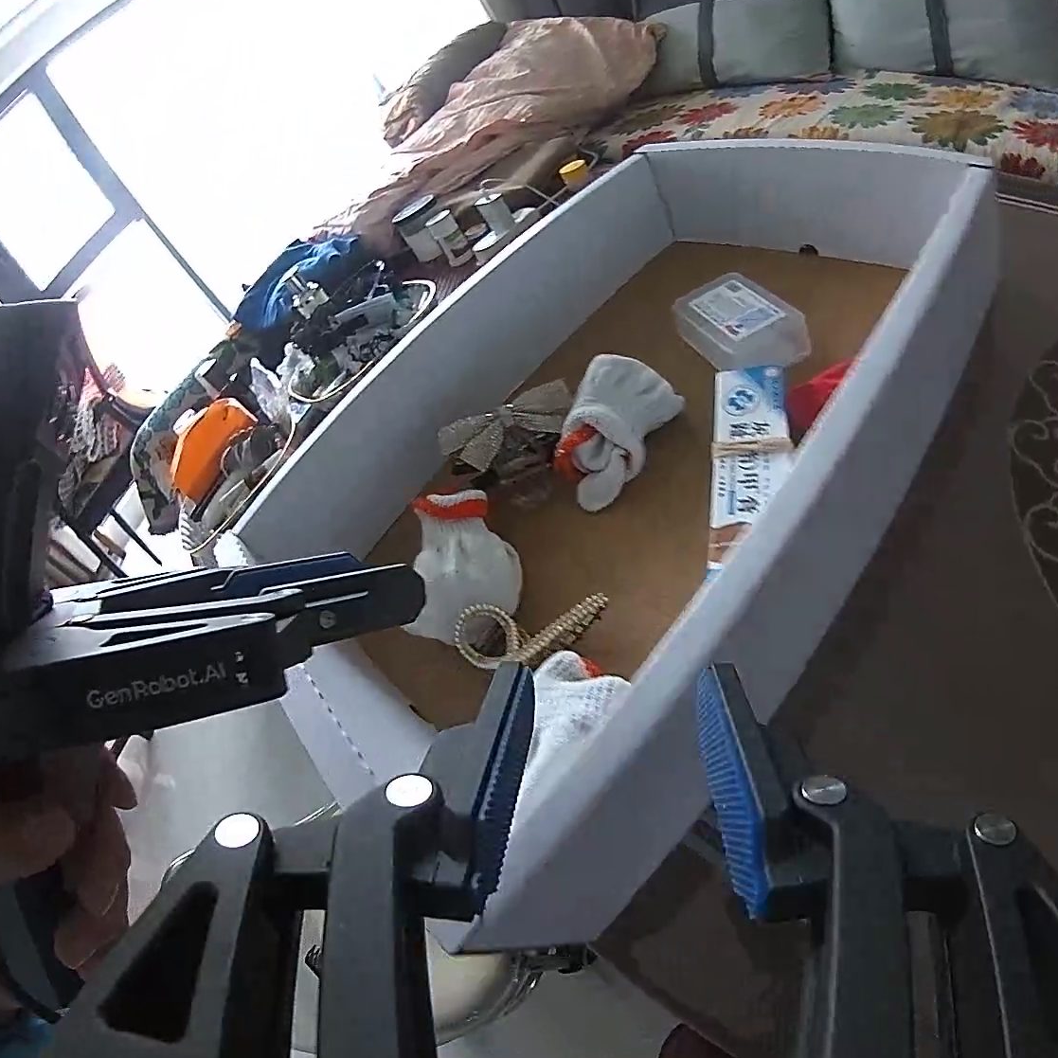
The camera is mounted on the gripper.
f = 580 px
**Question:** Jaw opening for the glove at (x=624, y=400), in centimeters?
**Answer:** approximately 5.3 cm

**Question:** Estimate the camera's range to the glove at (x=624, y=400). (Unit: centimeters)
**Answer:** approximately 34.7 cm

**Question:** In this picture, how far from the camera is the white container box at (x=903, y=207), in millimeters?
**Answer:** approximately 334 mm

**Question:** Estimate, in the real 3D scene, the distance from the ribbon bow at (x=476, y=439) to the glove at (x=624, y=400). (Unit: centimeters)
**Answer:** approximately 9.5 cm

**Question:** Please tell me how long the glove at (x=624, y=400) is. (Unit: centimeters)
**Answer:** approximately 8.3 cm

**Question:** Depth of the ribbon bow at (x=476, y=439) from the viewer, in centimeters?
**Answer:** approximately 35.6 cm

